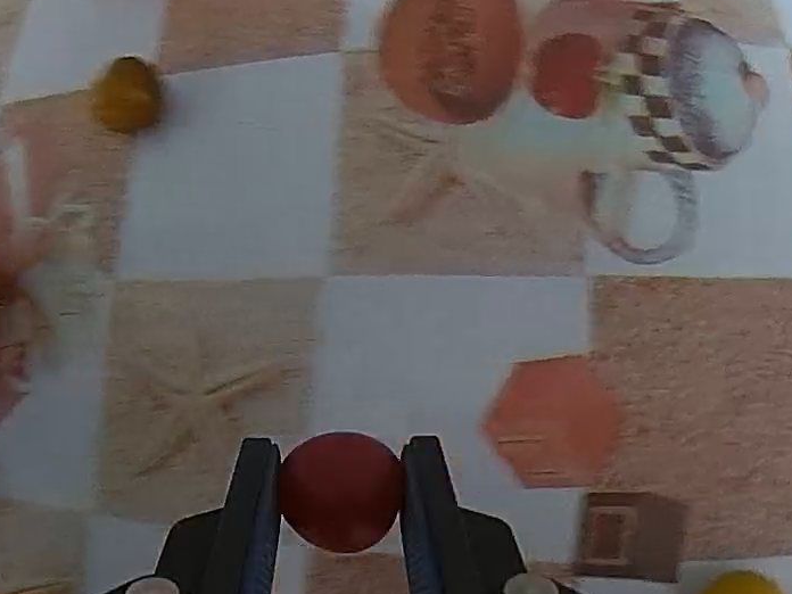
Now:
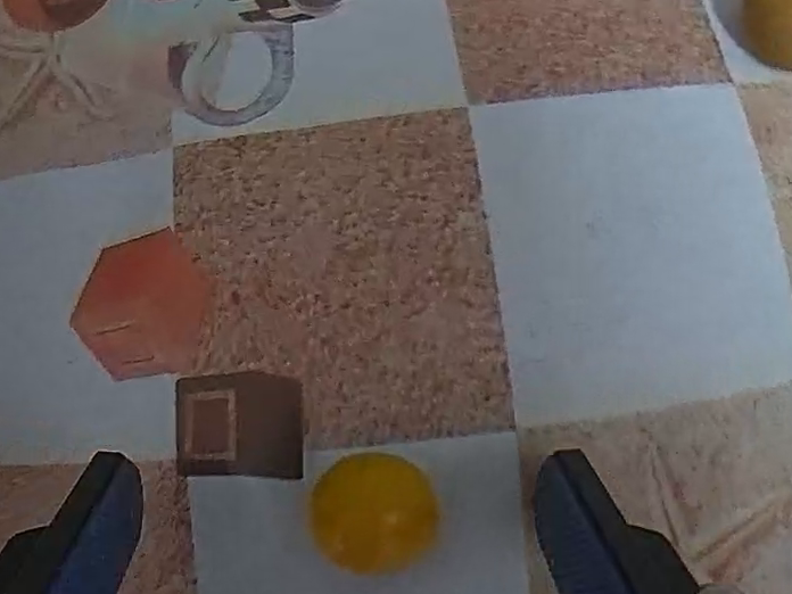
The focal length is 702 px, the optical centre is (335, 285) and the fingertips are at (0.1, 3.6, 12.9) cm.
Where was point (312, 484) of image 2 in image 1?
[694, 590]
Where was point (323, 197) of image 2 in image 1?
[718, 345]
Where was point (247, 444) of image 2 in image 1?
[638, 553]
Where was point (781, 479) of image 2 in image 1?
out of view
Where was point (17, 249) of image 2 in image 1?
[415, 347]
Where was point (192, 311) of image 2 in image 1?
[602, 434]
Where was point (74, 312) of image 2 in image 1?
[485, 420]
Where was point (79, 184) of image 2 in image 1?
[486, 294]
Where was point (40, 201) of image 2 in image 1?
[442, 304]
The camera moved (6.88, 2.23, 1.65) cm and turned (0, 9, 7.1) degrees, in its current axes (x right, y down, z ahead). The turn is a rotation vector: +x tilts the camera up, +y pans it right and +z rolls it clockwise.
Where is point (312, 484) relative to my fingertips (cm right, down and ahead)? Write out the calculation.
Match in image 1: (694, 590)
Lens distortion: too large to triangulate
Depth ≈ 12.9 cm
Right of the camera = (x − centre x) × depth ÷ focal length = (312 − 335) × 12.9 ÷ 702 = -0.4 cm
Down from the camera = (y − centre y) × depth ÷ focal length = (484 − 285) × 12.9 ÷ 702 = 3.7 cm
From the fingertips = (right, down, depth) − fingertips = (-0.4, 3.7, 12.9) − (0.1, 3.6, 12.9) = (-0.5, 0.1, 0.0) cm
Is that point where the fingertips would close? yes
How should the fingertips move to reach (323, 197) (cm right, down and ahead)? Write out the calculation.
Match in image 1: (718, 345)
Lens distortion: too large to triangulate
Depth ≈ 14.1 cm
Right of the camera = (x − centre x) × depth ÷ focal length = (323 − 335) × 14.1 ÷ 702 = -0.2 cm
Down from the camera = (y − centre y) × depth ÷ focal length = (197 − 285) × 14.1 ÷ 702 = -1.8 cm
From the fingertips = (right, down, depth) − fingertips = (-0.2, -1.8, 14.1) − (0.1, 3.6, 12.9) = (-0.3, -5.4, 1.2) cm
Is that point where the fingertips would close? no
